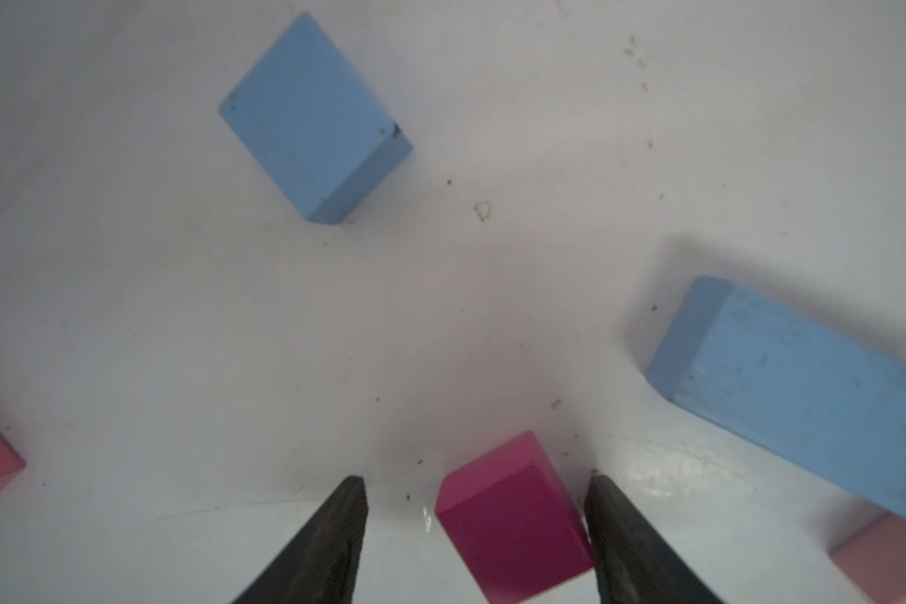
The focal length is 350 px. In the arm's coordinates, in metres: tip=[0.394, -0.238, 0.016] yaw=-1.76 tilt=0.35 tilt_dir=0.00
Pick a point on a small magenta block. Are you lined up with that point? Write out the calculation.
Small magenta block: at (509, 522)
Spot straight below the gripper: (479, 497)
Gap right in the picture ≈ 0.008 m
Gap up in the picture ≈ 0.002 m
Picture right, in the arm's axes = (cos(yaw), sin(yaw)) = (cos(-1.76), sin(-1.76)) = (-0.188, -0.982)
Picture up, in the arm's axes = (-sin(yaw), cos(yaw)) = (0.982, -0.188)
Move = gap right * picture right + gap up * picture up = 0.008 * (-0.188, -0.982) + 0.002 * (0.982, -0.188) = (0.000, -0.008) m
Goal = tip + move = (0.394, -0.238) + (0.000, -0.008) = (0.394, -0.246) m
Distance to move = sqrt(0.000^2 + (-0.008)^2) = 0.008 m
Lined up (within 0.02 m)? 0.008 < 0.02, so yes
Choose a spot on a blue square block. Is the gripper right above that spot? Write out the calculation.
Blue square block: at (315, 118)
Spot straight below the gripper: (479, 497)
Gap right in the picture ≈ -0.034 m
Gap up in the picture ≈ 0.089 m
Picture right, in the arm's axes = (cos(yaw), sin(yaw)) = (cos(-1.76), sin(-1.76)) = (-0.188, -0.982)
Picture up, in the arm's axes = (-sin(yaw), cos(yaw)) = (0.982, -0.188)
Move = gap right * picture right + gap up * picture up = -0.034 * (-0.188, -0.982) + 0.089 * (0.982, -0.188) = (0.094, 0.017) m
Goal = tip + move = (0.394, -0.238) + (0.094, 0.017) = (0.488, -0.221) m
Distance to move = sqrt(0.094^2 + 0.017^2) = 0.096 m
Lined up (within 0.02 m)? 0.096 >= 0.02, so no
